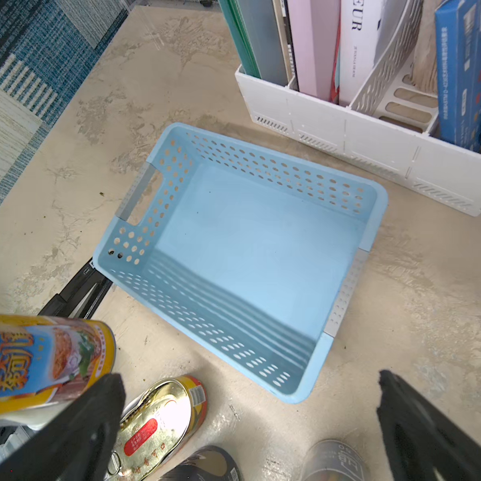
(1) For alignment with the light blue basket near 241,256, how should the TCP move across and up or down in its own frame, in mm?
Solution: 13 mm to the left / 103 mm down
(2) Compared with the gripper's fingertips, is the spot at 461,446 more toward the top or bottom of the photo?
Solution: bottom
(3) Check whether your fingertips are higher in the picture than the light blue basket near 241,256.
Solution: no
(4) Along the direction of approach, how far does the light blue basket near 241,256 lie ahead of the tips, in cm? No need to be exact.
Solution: 27 cm
